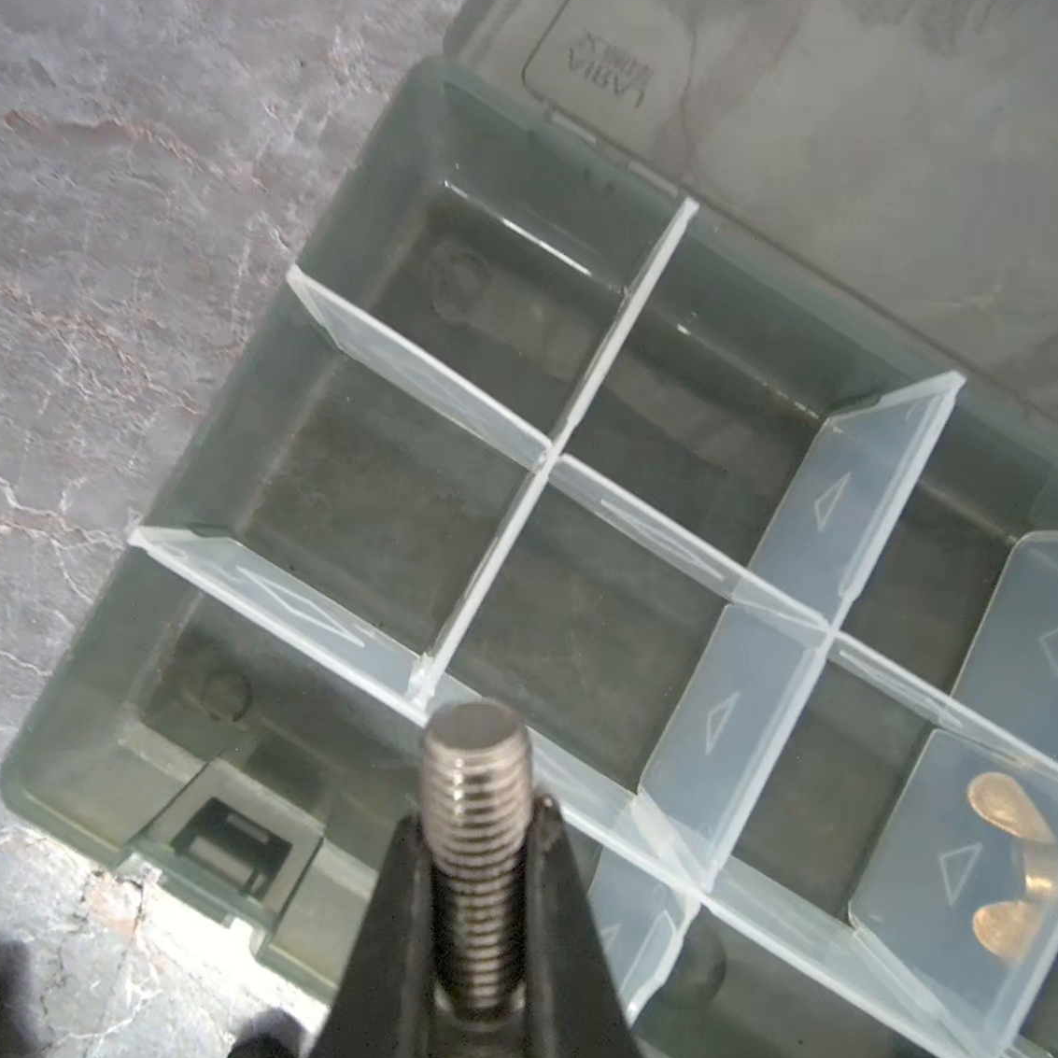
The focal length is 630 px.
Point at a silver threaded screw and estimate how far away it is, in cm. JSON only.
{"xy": [473, 743], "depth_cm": 7.6}
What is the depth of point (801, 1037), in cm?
19.1
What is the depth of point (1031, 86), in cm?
21.2
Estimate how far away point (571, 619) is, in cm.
19.4
